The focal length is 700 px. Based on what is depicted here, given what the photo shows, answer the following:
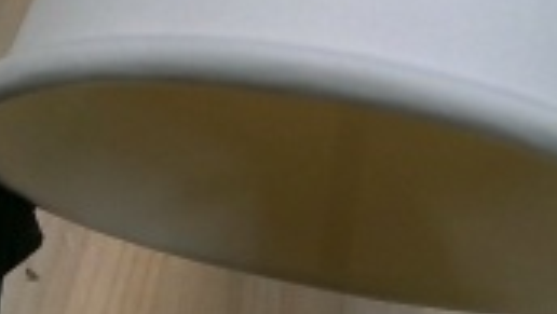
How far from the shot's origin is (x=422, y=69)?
0.048m

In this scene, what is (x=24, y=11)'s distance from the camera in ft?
0.862

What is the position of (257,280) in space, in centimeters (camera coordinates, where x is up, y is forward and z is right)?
(-3.9, 23.0, -0.7)

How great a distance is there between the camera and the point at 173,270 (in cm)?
22.2

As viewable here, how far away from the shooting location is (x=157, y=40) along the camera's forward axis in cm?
4.9

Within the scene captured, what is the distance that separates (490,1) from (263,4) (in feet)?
0.057

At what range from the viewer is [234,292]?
0.225 m

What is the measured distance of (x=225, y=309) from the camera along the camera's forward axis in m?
0.221

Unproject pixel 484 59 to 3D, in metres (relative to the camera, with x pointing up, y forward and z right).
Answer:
(0.007, 0.051, 0.014)

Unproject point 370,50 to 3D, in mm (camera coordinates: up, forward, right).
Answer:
(7, 49, 6)

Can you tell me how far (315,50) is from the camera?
4.7 centimetres

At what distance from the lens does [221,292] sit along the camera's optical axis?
0.224 metres

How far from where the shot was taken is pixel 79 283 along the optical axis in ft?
0.693
